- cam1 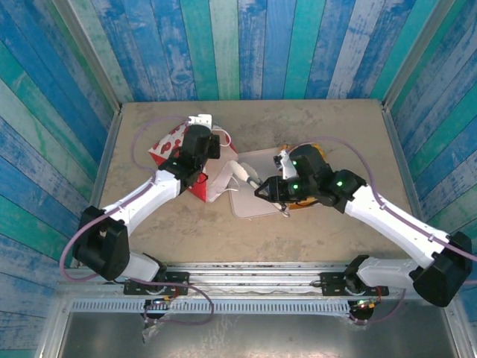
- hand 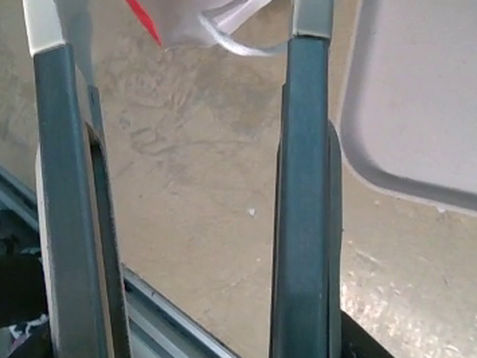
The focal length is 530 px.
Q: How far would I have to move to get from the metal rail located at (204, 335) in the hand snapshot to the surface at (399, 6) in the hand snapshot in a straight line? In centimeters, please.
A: Close to 24.4 cm.
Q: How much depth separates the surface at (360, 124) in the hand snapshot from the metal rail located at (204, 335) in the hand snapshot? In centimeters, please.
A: The metal rail located at (204, 335) in the hand snapshot is farther by 7.7 cm.
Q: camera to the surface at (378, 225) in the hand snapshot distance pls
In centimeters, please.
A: Close to 29.1 cm.
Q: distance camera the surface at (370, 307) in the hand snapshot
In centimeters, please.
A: Looks like 29.5 cm.
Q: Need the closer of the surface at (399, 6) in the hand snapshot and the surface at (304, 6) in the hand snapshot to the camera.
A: The surface at (304, 6) in the hand snapshot is nearer the lens.
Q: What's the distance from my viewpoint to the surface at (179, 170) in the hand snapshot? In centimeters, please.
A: The surface at (179, 170) in the hand snapshot sits about 38.1 cm away.
